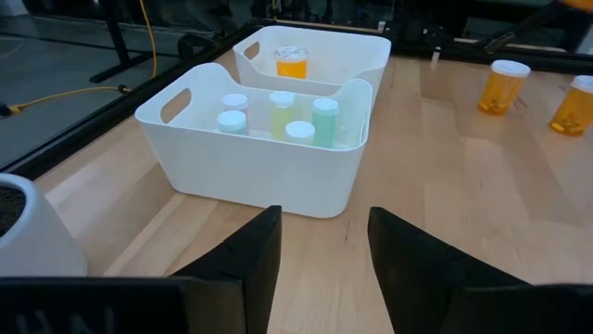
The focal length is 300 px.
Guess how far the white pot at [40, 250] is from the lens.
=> Roughly 17.2 centimetres
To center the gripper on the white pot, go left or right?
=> Left
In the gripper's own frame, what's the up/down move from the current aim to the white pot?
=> Down 4.7 centimetres
